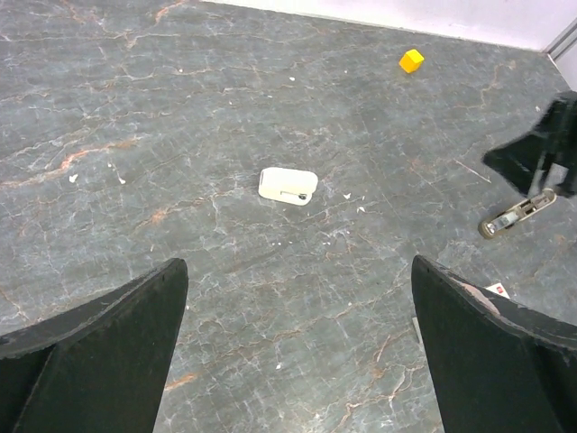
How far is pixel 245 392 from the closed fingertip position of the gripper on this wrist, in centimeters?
26.4

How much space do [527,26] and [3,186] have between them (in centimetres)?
95.2

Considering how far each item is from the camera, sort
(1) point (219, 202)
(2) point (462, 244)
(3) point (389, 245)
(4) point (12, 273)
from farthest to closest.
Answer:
(2) point (462, 244), (3) point (389, 245), (1) point (219, 202), (4) point (12, 273)

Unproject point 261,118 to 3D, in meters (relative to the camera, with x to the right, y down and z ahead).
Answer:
(-0.035, -0.130, 0.522)

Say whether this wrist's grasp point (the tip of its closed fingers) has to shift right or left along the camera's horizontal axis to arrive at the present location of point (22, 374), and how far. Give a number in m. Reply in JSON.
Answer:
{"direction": "left", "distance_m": 0.046}

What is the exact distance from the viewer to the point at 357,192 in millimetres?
509

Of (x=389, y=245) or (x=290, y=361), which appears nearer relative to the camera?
(x=290, y=361)

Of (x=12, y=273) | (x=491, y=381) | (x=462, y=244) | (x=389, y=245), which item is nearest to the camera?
(x=491, y=381)

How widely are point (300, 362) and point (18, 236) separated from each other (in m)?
0.297

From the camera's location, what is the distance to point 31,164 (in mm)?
410

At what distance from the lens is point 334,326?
0.417 meters

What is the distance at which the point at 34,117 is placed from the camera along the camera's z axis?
435mm

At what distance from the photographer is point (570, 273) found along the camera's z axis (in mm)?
548

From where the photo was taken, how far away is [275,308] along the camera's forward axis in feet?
1.340

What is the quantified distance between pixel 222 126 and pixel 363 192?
0.661 feet

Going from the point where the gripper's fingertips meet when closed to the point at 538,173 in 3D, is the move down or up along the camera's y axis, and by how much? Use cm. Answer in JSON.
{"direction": "up", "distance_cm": 6.0}

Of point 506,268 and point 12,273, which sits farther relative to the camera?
point 506,268

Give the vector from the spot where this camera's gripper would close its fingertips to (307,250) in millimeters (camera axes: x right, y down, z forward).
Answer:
(19, 20, 301)

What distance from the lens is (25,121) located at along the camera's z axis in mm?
430

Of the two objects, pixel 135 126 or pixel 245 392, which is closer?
pixel 245 392

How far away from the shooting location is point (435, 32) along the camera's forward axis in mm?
745

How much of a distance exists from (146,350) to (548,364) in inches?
3.80

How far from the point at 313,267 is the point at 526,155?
246 millimetres

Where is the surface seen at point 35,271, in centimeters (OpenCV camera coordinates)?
(-23.3, 5.1, 36.5)

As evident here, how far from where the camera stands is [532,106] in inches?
28.36

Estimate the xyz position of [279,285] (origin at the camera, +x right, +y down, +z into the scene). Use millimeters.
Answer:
(-9, 75, 422)

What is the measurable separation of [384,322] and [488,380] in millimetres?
364
